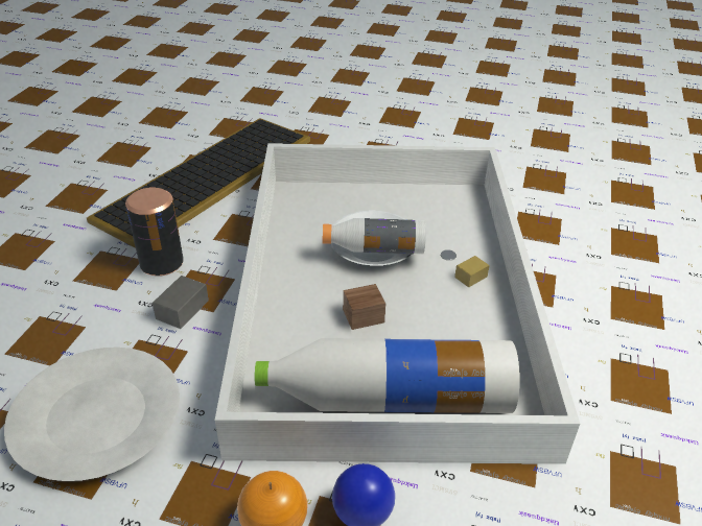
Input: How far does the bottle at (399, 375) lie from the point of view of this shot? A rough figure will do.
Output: 80 cm
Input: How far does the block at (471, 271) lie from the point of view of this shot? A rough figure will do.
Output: 103 cm
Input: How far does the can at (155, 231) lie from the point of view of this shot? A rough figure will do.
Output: 100 cm
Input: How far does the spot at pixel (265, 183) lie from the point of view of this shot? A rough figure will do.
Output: 112 cm
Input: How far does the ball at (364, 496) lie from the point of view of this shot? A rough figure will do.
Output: 70 cm
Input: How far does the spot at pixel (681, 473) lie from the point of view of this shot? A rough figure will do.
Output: 80 cm
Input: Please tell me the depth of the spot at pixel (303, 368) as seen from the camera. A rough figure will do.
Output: 82 cm
